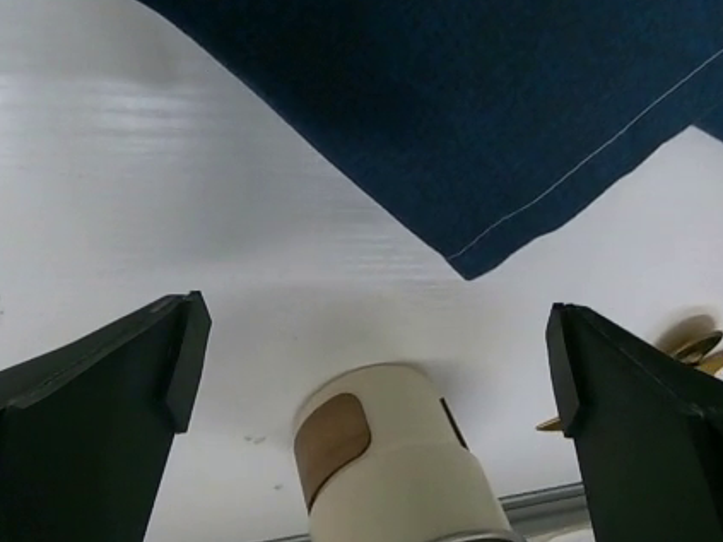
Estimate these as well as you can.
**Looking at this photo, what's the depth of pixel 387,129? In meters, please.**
Maybe 0.158 meters.

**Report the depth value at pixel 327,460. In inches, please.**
It's roughly 10.0 inches from the lens.

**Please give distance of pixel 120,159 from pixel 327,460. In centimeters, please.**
About 13.3 centimeters.

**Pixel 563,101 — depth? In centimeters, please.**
Pixel 563,101 sits about 17.1 centimeters away.

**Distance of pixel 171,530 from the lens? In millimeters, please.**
Roughly 314 millimeters.

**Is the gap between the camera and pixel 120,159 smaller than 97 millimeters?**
No

